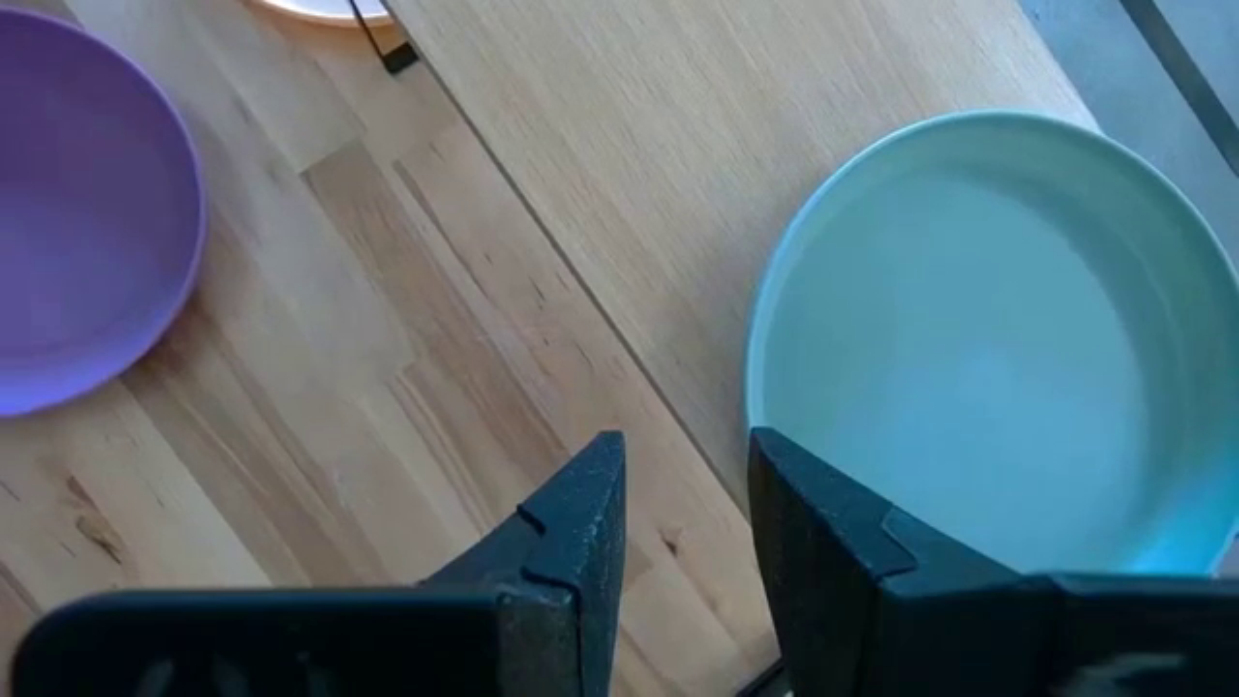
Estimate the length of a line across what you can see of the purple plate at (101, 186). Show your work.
Actual size ≈ 16.5 cm
Opposite edges: (102, 43), (102, 382)
Size in the image = 382 - 43 = 339 px
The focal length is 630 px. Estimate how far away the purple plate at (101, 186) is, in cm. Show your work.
Depth = focal length · actual size / size in the image = 630 · 16.5 / 339 = 30.7 cm
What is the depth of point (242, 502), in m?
0.33
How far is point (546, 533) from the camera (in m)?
0.07
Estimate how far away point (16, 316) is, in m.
0.31
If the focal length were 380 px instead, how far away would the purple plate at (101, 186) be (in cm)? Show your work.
Depth = focal length · actual size / size in the image = 380 · 16.5 / 339 = 18.5 cm
